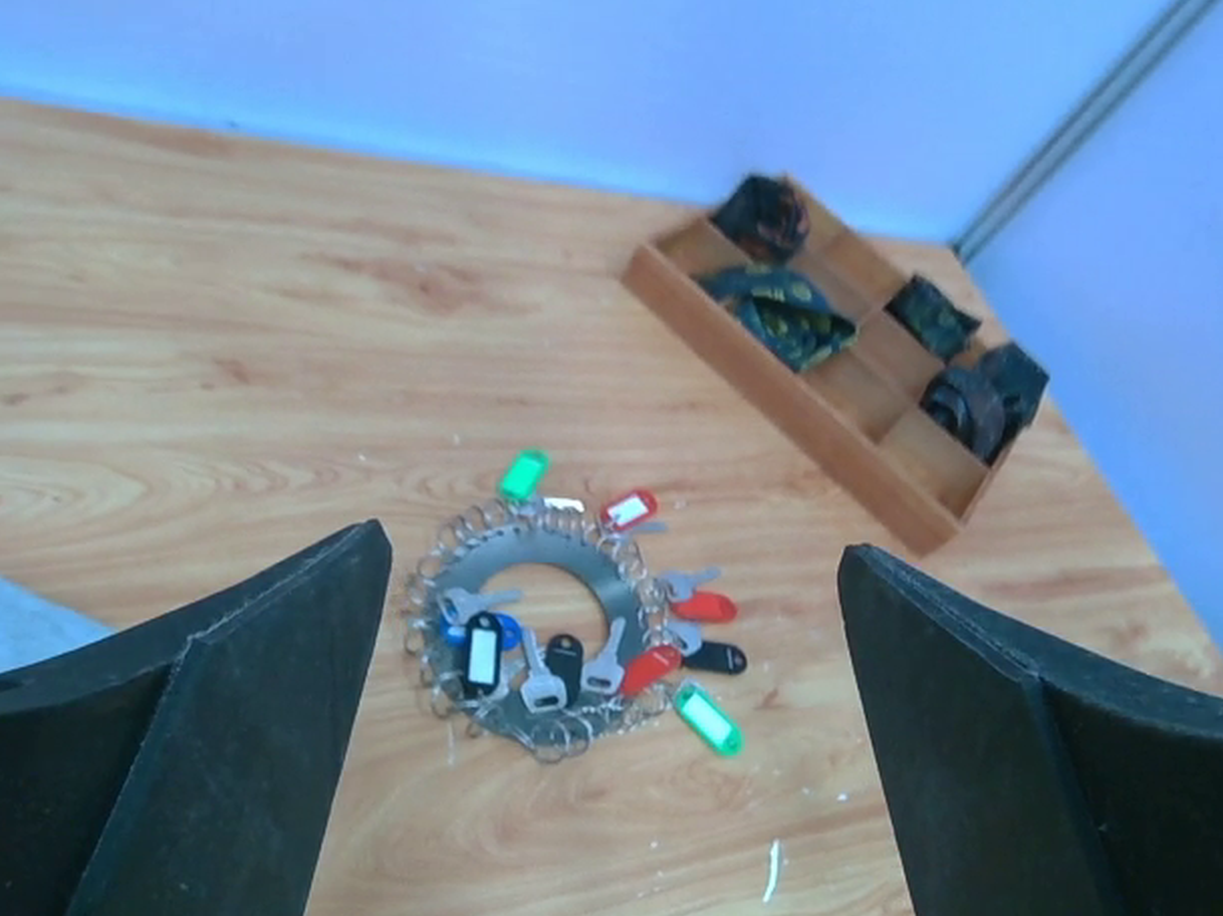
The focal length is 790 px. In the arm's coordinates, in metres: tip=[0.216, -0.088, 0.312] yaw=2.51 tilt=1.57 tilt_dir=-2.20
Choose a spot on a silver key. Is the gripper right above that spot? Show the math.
Silver key: pixel (603, 671)
Spot straight below the gripper: (374, 876)
Offset right in the image ~ 0.108 m
Offset up in the image ~ 0.120 m
Image right, in the arm's axes = (cos(yaw), sin(yaw)) = (cos(2.51), sin(2.51)) = (-0.807, 0.590)
Image up, in the arm's axes = (-sin(yaw), cos(yaw)) = (-0.590, -0.807)
Move = offset right * image right + offset up * image up = 0.108 * (-0.807, 0.590) + 0.120 * (-0.590, -0.807) = (-0.158, -0.033) m
New position = tip + move = (0.216, -0.088) + (-0.158, -0.033) = (0.058, -0.121) m
Length of the move = sqrt((-0.158)**2 + (-0.033)**2) = 0.161 m
Lined up (within 0.02 m)? 0.161 >= 0.02, so no
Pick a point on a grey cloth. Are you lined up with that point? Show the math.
Grey cloth: pixel (9, 629)
Spot straight below the gripper: (374, 876)
Offset right in the image ~ -0.185 m
Offset up in the image ~ 0.077 m
Image right, in the arm's axes = (cos(yaw), sin(yaw)) = (cos(2.51), sin(2.51)) = (-0.807, 0.590)
Image up, in the arm's axes = (-sin(yaw), cos(yaw)) = (-0.590, -0.807)
Move = offset right * image right + offset up * image up = -0.185 * (-0.807, 0.590) + 0.077 * (-0.590, -0.807) = (0.104, -0.171) m
New position = tip + move = (0.216, -0.088) + (0.104, -0.171) = (0.320, -0.259) m
Length of the move = sqrt(0.104**2 + (-0.171)**2) = 0.200 m
Lined up (within 0.02 m)? 0.200 >= 0.02, so no
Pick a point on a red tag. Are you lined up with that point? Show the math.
Red tag: pixel (661, 659)
Spot straight below the gripper: (374, 876)
Offset right in the image ~ 0.142 m
Offset up in the image ~ 0.131 m
Image right, in the arm's axes = (cos(yaw), sin(yaw)) = (cos(2.51), sin(2.51)) = (-0.807, 0.590)
Image up, in the arm's axes = (-sin(yaw), cos(yaw)) = (-0.590, -0.807)
Move = offset right * image right + offset up * image up = 0.142 * (-0.807, 0.590) + 0.131 * (-0.590, -0.807) = (-0.192, -0.022) m
New position = tip + move = (0.216, -0.088) + (-0.192, -0.022) = (0.024, -0.110) m
Length of the move = sqrt((-0.192)**2 + (-0.022)**2) = 0.193 m
Lined up (within 0.02 m)? 0.193 >= 0.02, so no
